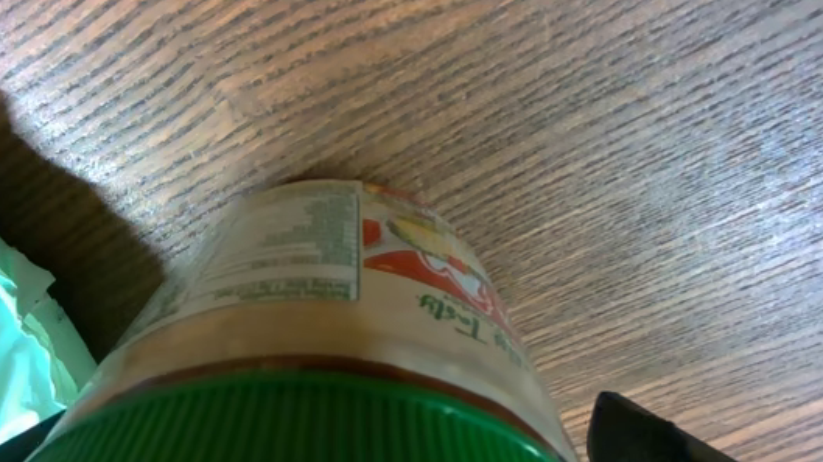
Input: Measure the gap from the fingertips to the printed label @ (332, 294).
A. 4 centimeters
B. 2 centimeters
C. 6 centimeters
D. 3 centimeters
Output: A.
